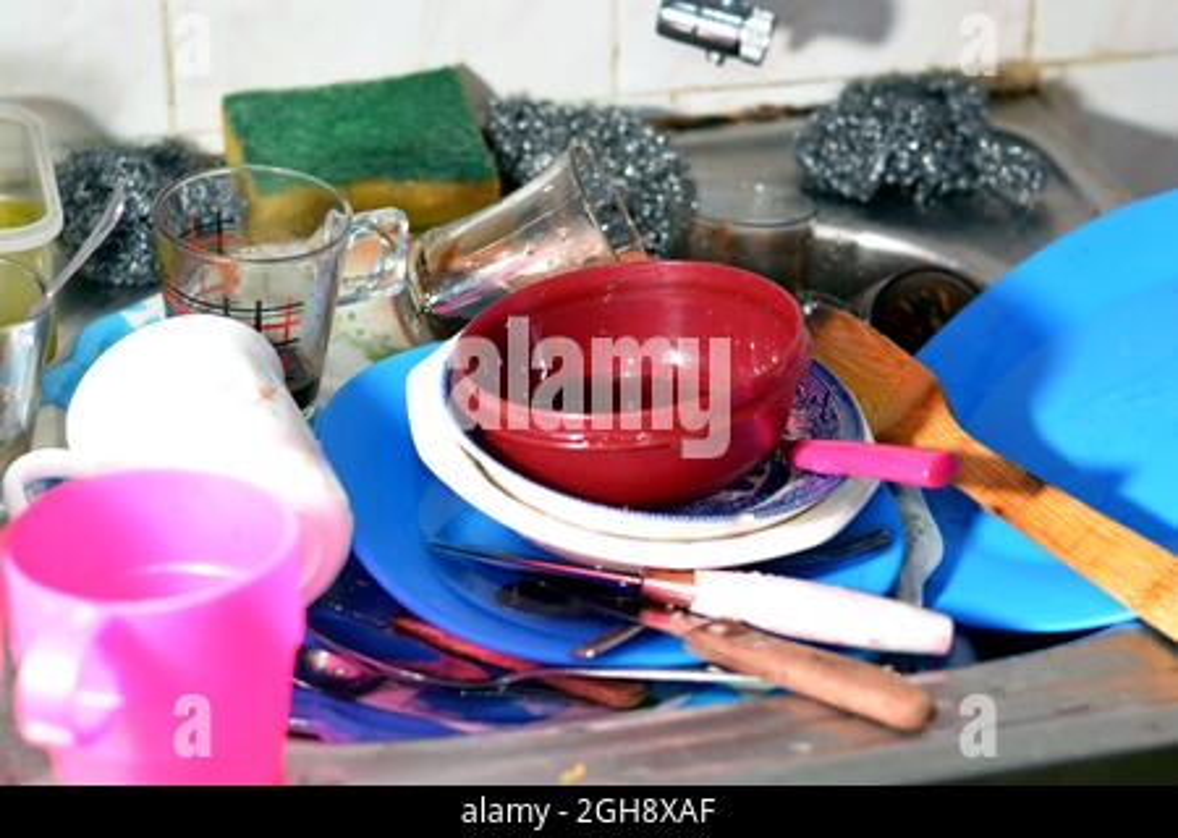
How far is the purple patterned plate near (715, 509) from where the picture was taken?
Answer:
Roughly 1.142 m from the viewpoint.
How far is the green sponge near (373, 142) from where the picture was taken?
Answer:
Roughly 1.447 m from the viewpoint.
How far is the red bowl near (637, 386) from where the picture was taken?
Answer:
Roughly 1.196 m from the viewpoint.
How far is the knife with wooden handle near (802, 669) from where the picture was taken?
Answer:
Roughly 1.078 m from the viewpoint.
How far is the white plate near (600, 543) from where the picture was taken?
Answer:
Roughly 1.112 m from the viewpoint.
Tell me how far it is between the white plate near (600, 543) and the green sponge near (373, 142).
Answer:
Best guess: 0.398 m.
